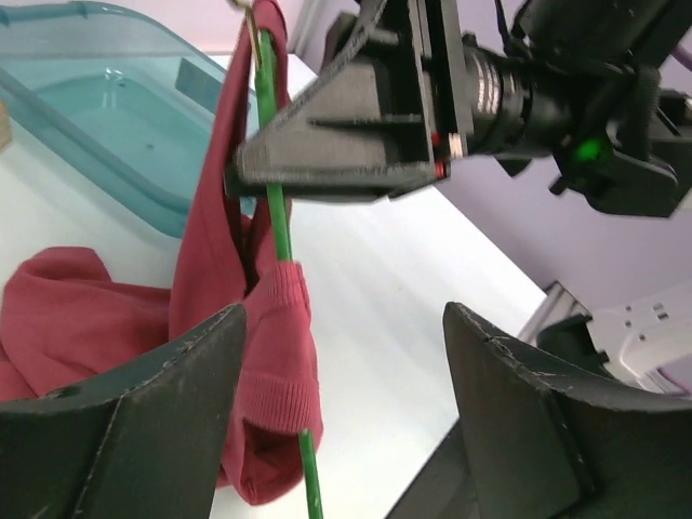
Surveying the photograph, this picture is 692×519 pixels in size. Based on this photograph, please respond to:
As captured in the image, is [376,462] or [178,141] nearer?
[376,462]

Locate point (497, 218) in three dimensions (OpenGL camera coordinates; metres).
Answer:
(0.277, 0.082, -0.789)

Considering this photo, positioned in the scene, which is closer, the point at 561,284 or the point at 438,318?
the point at 438,318

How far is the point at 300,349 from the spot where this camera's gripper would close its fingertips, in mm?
38

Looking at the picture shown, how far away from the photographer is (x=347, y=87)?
18.0 centimetres

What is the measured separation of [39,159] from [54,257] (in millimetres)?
159

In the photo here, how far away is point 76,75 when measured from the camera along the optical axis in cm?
56.0

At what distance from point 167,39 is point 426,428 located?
2.011 feet

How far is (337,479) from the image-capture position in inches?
15.39

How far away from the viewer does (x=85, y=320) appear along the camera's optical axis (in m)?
0.325

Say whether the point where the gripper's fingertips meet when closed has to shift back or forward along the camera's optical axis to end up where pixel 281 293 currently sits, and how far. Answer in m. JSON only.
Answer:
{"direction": "forward", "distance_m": 0.028}

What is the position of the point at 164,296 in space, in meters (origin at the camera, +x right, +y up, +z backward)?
(-0.175, -0.032, -0.399)

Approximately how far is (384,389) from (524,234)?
1.480ft

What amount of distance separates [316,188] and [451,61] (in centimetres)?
8.3

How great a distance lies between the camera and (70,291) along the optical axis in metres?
0.344

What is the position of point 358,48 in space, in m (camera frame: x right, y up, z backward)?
(0.004, 0.091, -0.178)

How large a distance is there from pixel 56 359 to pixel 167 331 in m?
0.087

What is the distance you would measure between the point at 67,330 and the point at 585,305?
77.0cm

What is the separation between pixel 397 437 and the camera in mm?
444

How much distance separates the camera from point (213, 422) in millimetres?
114

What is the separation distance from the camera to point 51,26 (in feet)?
1.690

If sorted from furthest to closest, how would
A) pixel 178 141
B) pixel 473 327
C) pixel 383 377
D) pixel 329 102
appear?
pixel 178 141 > pixel 383 377 > pixel 329 102 > pixel 473 327

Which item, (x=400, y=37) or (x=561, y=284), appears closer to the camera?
(x=400, y=37)

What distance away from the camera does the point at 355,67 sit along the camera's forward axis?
18.2cm

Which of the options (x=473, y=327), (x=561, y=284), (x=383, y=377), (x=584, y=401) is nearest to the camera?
(x=584, y=401)

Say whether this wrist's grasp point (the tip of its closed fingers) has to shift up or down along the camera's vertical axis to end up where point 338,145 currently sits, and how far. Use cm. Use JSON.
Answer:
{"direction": "up", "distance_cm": 6.7}

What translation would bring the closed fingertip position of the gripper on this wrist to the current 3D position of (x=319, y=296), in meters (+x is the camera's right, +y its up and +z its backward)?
(-0.035, -0.024, -0.366)
